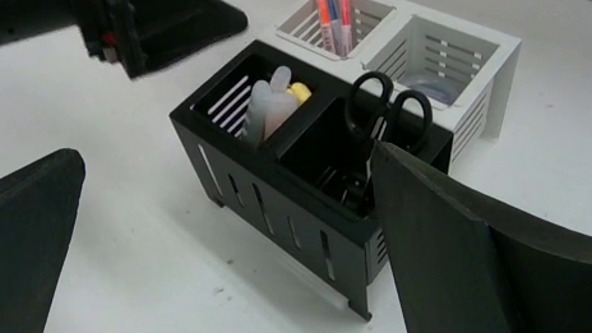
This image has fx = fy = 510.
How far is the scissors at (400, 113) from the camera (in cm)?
36.6
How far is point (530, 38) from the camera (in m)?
0.553
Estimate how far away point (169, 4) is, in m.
0.291
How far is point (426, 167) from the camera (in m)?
0.120
